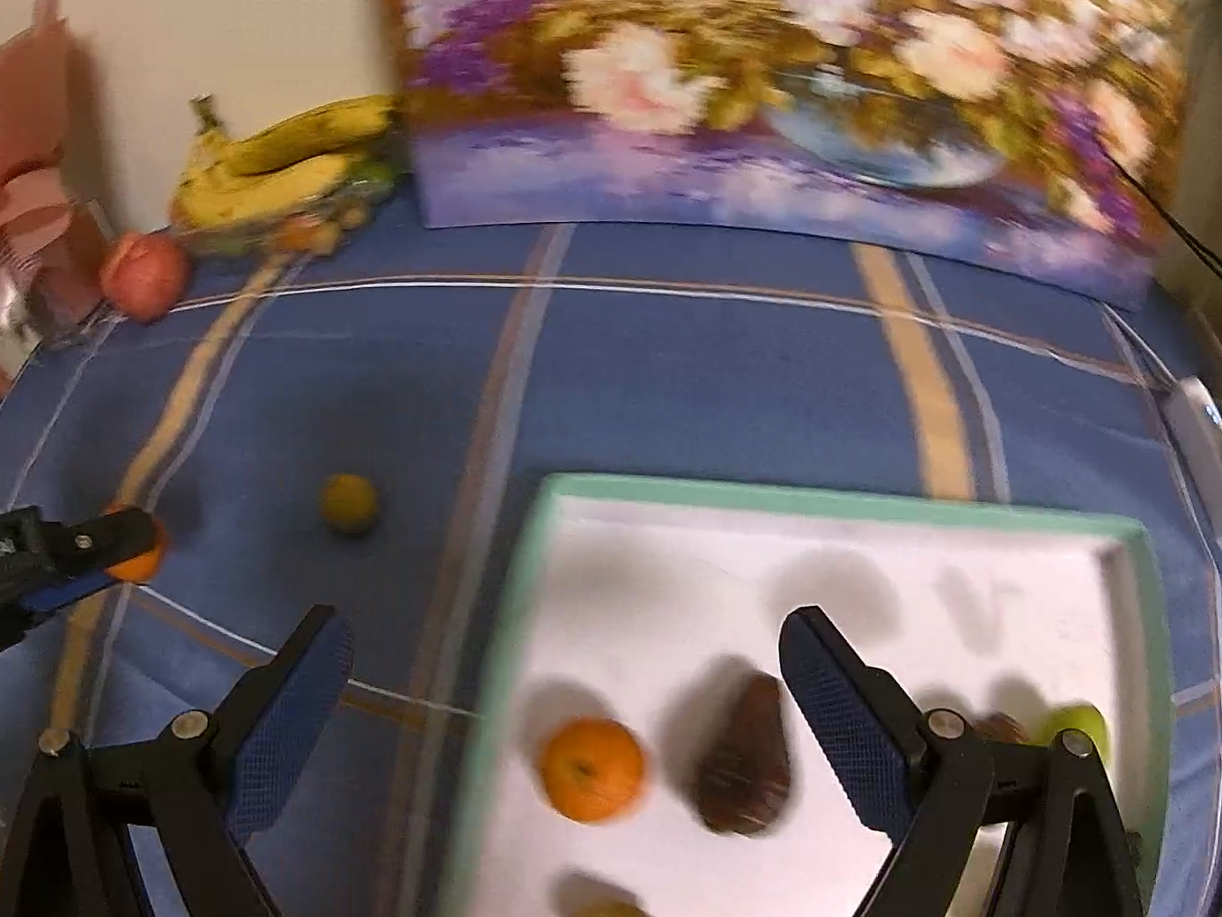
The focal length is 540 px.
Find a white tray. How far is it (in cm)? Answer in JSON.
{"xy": [645, 592], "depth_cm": 19.3}
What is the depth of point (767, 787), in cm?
12.5
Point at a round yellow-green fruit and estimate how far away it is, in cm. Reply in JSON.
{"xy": [347, 496], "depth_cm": 21.3}
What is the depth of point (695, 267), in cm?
28.9
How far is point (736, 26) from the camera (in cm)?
21.8
